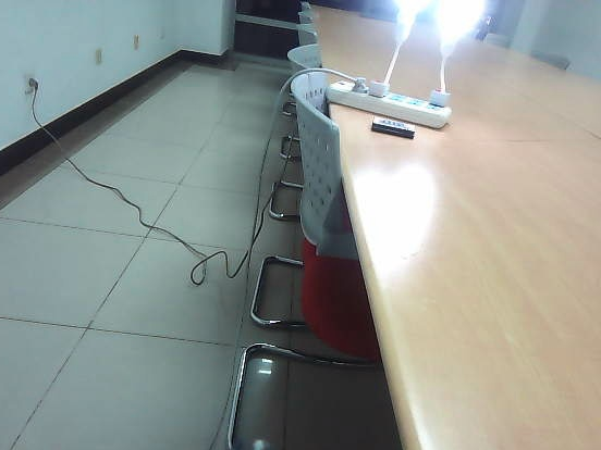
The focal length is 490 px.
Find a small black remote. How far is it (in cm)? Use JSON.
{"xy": [393, 129], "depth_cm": 94.8}
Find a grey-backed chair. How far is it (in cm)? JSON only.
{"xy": [322, 179], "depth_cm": 77.9}
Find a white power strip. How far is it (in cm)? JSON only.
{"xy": [391, 100], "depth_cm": 106.4}
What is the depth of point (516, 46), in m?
2.97
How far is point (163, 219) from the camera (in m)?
2.11
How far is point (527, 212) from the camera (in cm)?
66.0
